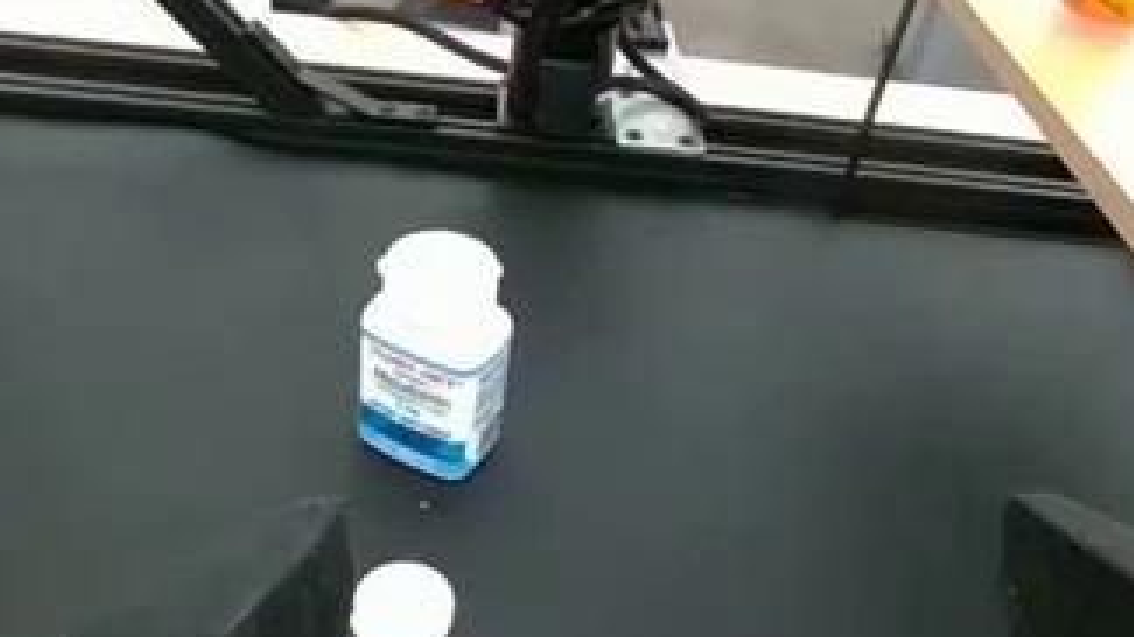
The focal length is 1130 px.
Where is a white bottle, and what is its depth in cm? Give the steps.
Location: (439, 323)
Opposite edges: (417, 467), (450, 231)
Size in the image = sqrt((450 - 417)^2 + (467 - 231)^2) = 238 px
Physical size ≈ 9.0 cm
Depth = focal length * physical size / size in the image = 1130 * 9.0 / 238 = 42.7 cm
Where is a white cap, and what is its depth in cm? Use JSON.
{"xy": [407, 603], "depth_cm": 30.5}
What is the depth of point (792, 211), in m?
0.626
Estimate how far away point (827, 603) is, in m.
0.407
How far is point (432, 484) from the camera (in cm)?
42.6
